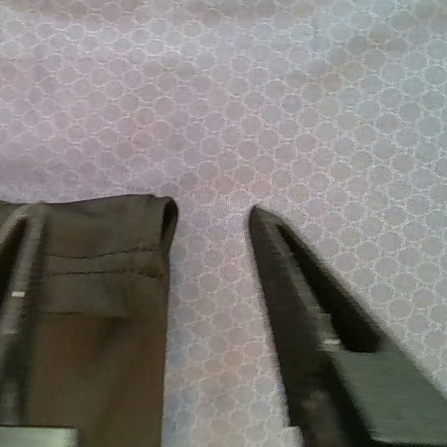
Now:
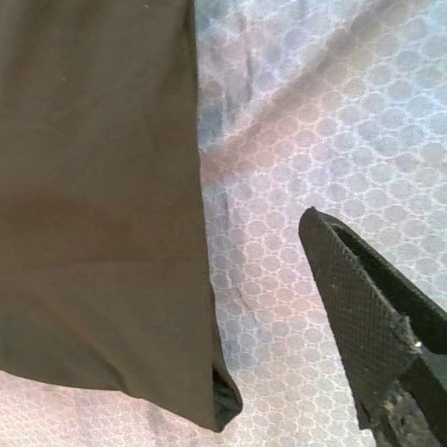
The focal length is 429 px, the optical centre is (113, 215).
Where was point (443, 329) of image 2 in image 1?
on the gripper
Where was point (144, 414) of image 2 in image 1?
out of view
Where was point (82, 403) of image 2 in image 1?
out of view
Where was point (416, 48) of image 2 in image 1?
out of view
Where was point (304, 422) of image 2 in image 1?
out of view
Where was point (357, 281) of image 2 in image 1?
on the gripper
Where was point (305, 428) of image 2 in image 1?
out of view
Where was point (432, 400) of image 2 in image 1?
on the gripper
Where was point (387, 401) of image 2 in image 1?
on the gripper
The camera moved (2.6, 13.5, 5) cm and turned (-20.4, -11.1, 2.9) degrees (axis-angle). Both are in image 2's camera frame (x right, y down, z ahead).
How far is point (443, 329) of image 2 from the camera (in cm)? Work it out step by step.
In image 1: it moves with the camera, so can't triangulate
Depth ≈ 7.6 cm
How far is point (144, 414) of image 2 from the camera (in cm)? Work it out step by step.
In image 1: out of view, so can't triangulate
Depth ≈ 23.8 cm
